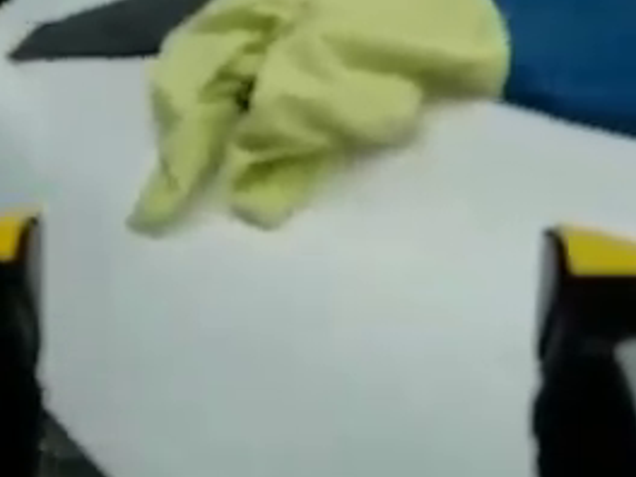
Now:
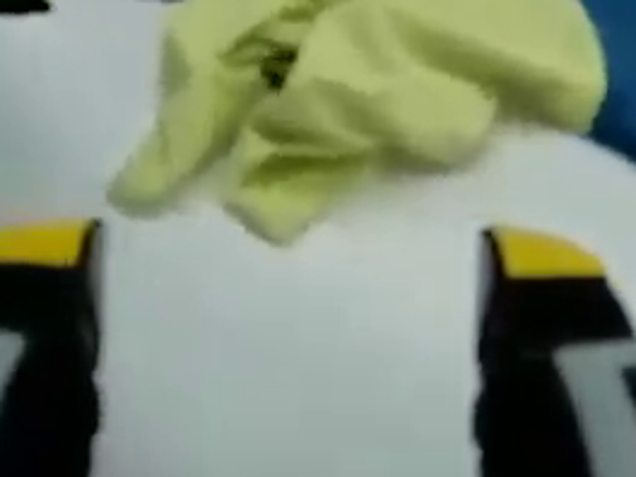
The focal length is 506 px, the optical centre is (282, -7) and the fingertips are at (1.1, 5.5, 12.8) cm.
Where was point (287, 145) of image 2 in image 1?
[263, 152]
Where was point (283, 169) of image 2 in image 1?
[263, 171]
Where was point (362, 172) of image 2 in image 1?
[324, 161]
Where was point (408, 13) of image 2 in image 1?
[343, 31]
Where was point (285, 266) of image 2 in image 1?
[276, 246]
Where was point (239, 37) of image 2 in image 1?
[212, 75]
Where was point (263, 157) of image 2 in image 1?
[246, 165]
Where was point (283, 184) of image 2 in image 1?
[265, 183]
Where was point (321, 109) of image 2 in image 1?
[283, 119]
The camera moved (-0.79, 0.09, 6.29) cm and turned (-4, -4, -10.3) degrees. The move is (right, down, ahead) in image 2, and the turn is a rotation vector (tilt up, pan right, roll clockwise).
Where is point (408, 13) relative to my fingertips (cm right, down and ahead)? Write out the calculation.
In image 1: (343, 31)
Lens distortion: too large to triangulate
Depth ≈ 23.1 cm
Right of the camera = (x - centre x) * depth / focal length = (408 - 282) * 23.1 / 506 = 5.8 cm
Down from the camera = (y - centre y) * depth / focal length = (13 - (-7)) * 23.1 / 506 = 0.9 cm
From the fingertips = (right, down, depth) - fingertips = (5.8, 0.9, 23.1) - (1.1, 5.5, 12.8) = (4.7, -4.6, 10.3) cm
If I closed now, would that point be between the fingertips? no
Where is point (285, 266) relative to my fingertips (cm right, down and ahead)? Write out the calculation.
In image 1: (276, 246)
Lens distortion: large, but it has little effect on this depth
With the camera's turn undone = (276, 246) rotated by (4, 4, 10.3) degrees = (270, 201)
Disparity in y = 201 - 266 = -65 px
Pixels from centre = 201 - (-7) = 208 px
Depth = (focal length * move down - pixels from centre * move ahead) / disparity = (506 * 0.09 - 208 * 6.29) / (-65) = (45.54 - 1308.32) / (-65) = -1262.78 / (-65) = 19.4 cm
Right of the camera ≈ 0.1 cm
Down from the camera ≈ 11.6 cm
From the fingertips = (right, down, depth) - fingertips = (0.1, 11.6, 19.4) - (1.1, 5.5, 12.8) = (-1.0, 6.1, 6.6) cm
If I closed now, would that point be between the fingertips? no
